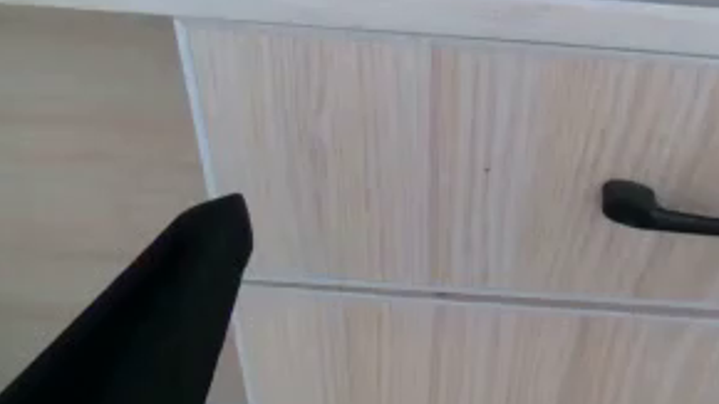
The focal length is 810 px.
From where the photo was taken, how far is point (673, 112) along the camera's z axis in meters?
0.28

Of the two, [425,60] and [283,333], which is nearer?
[425,60]

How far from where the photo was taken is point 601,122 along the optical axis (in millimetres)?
284

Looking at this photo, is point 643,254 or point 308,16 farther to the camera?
point 643,254

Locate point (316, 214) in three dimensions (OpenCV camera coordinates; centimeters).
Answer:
(-1.6, 0.6, 33.4)

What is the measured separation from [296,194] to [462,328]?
0.331 ft

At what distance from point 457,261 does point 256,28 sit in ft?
0.41

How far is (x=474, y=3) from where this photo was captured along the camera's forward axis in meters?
0.26

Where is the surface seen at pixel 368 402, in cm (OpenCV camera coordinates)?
(0.5, 10.3, 41.6)

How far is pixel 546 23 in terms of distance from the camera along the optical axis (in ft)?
0.86

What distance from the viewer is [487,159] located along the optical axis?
0.30 metres

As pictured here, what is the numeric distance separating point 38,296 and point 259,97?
3.138 feet

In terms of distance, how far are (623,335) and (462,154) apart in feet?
0.41

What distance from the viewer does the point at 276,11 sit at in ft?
0.91

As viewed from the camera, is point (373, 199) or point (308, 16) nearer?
point (308, 16)

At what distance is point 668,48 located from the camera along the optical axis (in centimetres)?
25.8

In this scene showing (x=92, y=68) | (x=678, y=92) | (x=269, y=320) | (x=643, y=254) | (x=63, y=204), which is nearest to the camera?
(x=678, y=92)

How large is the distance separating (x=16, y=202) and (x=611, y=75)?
91.5 cm

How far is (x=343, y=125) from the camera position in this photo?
0.993ft

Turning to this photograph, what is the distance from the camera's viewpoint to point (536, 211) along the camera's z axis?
12.44 inches

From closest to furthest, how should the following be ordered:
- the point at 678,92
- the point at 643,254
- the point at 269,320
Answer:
the point at 678,92
the point at 643,254
the point at 269,320

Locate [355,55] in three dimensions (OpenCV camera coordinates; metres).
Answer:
(0.000, -0.049, 0.282)

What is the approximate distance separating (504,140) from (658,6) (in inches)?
2.82
